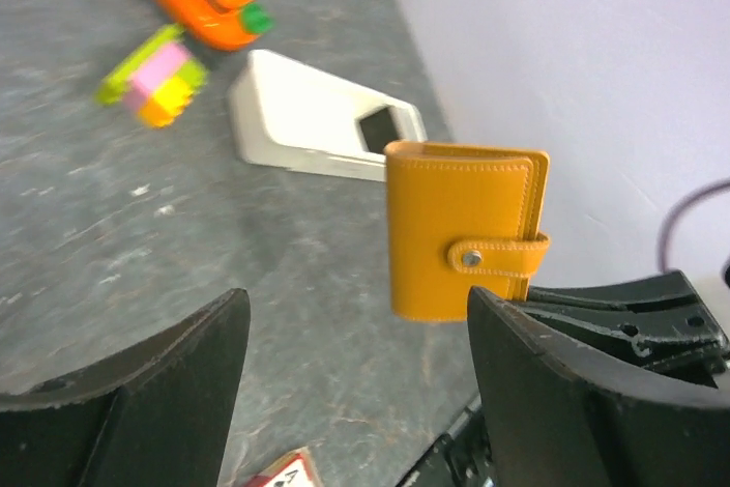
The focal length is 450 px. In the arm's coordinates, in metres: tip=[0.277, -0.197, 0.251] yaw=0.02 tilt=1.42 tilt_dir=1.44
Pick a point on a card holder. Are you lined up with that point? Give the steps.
Card holder: at (463, 189)
Where the gripper would land if lowered vertically: (112, 385)
Offset right in the image ≈ 0.066 m
Offset up in the image ≈ 0.069 m
Image right, in the arm's axes = (cos(yaw), sin(yaw)) = (cos(0.02), sin(0.02)) = (1.000, 0.020)
Image up, in the arm's axes = (-sin(yaw), cos(yaw)) = (-0.020, 1.000)
Move = offset right * image right + offset up * image up = 0.066 * (1.000, 0.020) + 0.069 * (-0.020, 1.000) = (0.065, 0.070) m
Goal = tip + move = (0.277, -0.197) + (0.065, 0.070) = (0.342, -0.127) m
Distance to move = sqrt(0.065^2 + 0.070^2) = 0.096 m
Lined up (within 0.02 m)? 0.096 >= 0.02, so no
